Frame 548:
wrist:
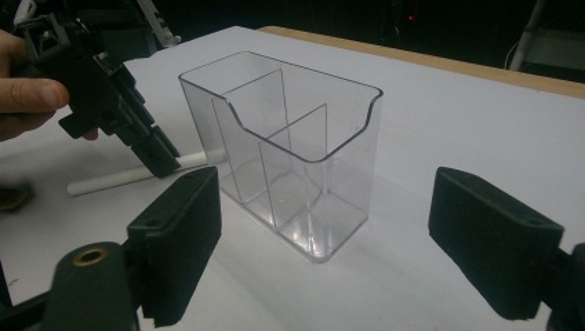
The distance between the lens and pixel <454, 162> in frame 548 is 27 centimeters.
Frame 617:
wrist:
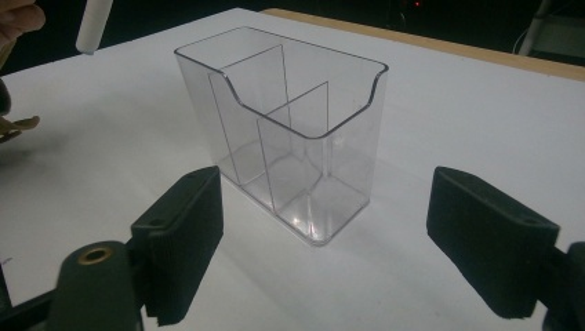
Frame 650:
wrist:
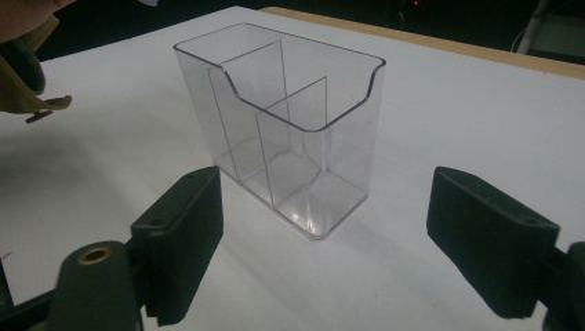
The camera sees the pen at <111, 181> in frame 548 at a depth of 27 centimeters.
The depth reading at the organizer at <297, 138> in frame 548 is 20 centimeters.
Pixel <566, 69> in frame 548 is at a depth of 138 centimeters.
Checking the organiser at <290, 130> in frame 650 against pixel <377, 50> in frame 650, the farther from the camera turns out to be pixel <377, 50> in frame 650.
